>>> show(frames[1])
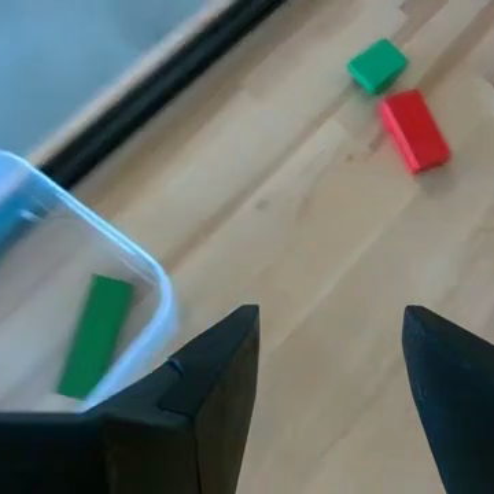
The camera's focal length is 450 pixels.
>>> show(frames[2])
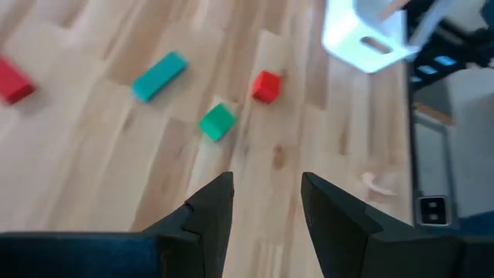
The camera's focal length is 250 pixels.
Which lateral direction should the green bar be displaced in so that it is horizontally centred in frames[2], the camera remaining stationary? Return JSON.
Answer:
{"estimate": "right"}
